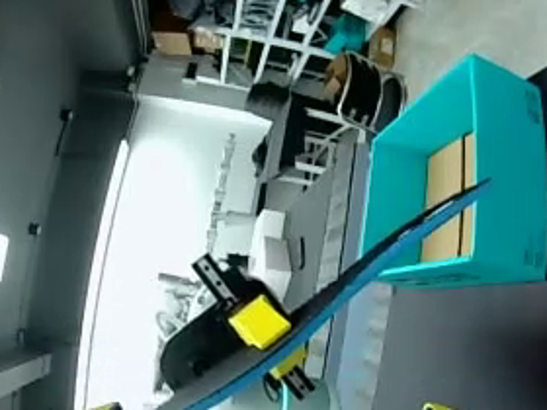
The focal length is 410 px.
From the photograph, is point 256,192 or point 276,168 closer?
point 276,168

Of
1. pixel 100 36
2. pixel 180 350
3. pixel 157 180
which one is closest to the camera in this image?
pixel 180 350

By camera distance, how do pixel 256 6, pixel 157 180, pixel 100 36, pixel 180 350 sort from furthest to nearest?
pixel 157 180
pixel 100 36
pixel 256 6
pixel 180 350

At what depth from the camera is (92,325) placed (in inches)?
175.71

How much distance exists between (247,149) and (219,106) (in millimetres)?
663

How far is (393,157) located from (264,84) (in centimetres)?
419.3

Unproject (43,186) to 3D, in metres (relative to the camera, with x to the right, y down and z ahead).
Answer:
(-2.766, -0.302, 4.431)

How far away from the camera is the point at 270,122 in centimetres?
504.5

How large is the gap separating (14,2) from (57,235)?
2844 mm

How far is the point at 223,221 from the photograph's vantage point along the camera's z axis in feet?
13.791

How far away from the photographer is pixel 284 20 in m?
3.772

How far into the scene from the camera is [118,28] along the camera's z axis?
4.044 metres

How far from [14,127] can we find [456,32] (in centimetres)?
391.6

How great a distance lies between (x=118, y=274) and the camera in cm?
471.5

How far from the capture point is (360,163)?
1467mm

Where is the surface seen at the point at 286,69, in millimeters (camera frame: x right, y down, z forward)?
(155, -1700, 4934)

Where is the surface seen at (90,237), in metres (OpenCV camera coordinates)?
(-2.216, 0.342, 4.639)

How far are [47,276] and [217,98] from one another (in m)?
3.079

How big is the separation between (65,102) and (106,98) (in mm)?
584

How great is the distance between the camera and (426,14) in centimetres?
280.5

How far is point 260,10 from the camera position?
356.2cm

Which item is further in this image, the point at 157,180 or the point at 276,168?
the point at 157,180
